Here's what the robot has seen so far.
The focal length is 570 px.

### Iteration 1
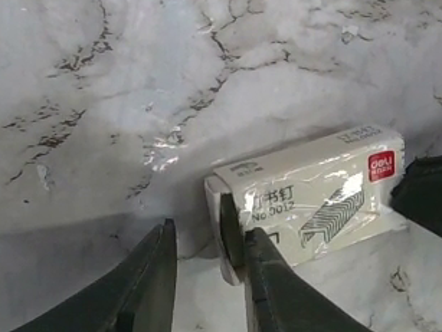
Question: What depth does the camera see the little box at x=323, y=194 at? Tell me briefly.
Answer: The little box at x=323, y=194 sits about 16.4 cm away.


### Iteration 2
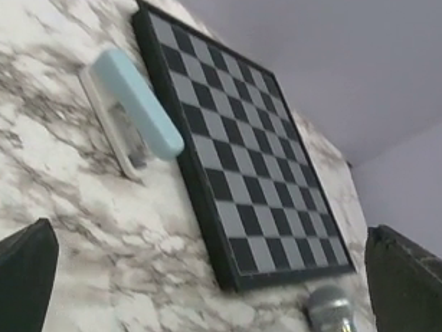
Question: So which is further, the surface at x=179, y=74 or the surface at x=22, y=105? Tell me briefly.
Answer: That would be the surface at x=179, y=74.

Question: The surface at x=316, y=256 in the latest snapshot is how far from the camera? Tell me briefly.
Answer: About 65.2 cm from the camera.

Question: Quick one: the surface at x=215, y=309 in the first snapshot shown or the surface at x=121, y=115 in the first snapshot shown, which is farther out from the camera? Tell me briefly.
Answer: The farther one is the surface at x=215, y=309 in the first snapshot shown.

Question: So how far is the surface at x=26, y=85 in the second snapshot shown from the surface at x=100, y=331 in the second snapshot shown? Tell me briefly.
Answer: Just about 18.4 cm.

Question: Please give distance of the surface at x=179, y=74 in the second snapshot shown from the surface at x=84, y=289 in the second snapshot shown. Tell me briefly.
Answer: I get 27.9 cm.

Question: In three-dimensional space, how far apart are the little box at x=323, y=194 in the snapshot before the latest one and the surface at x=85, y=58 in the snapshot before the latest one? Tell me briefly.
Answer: Roughly 7.6 cm.

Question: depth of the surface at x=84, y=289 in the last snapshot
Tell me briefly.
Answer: It's roughly 36.8 cm from the lens.

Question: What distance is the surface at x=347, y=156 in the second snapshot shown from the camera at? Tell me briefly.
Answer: Maybe 106.1 cm.

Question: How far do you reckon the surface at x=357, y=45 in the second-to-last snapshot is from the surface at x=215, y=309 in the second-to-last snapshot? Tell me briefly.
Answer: 9.5 cm

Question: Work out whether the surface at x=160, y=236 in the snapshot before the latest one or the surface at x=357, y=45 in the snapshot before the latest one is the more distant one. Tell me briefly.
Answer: Farther: the surface at x=357, y=45 in the snapshot before the latest one

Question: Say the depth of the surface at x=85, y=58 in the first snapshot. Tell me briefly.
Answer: 13.5 cm.

